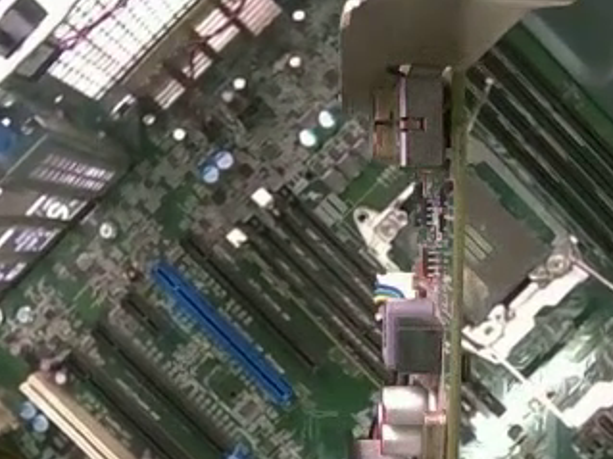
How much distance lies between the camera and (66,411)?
360 mm

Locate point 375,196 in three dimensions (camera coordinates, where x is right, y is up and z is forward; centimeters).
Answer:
(3.4, 1.5, 36.8)

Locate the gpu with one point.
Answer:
(442, 308)

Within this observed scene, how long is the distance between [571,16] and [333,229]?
0.468 ft

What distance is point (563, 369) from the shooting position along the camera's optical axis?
0.360 m

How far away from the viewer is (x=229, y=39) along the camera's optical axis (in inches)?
13.56

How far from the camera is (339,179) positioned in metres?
0.367

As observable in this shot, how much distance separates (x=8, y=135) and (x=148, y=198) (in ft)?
0.387

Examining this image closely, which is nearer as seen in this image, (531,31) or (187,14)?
(187,14)

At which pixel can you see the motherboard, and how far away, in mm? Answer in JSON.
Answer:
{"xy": [314, 150], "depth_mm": 370}

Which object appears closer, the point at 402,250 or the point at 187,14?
the point at 187,14

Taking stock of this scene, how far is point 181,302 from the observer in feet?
1.194

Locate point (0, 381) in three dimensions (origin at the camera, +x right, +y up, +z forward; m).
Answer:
(-0.150, -0.075, 0.376)

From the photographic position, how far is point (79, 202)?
35.6 centimetres

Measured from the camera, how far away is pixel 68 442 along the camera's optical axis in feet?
1.219

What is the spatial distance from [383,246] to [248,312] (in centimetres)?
7.2

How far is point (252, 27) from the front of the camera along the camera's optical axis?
13.52 inches

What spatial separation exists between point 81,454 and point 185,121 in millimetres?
171
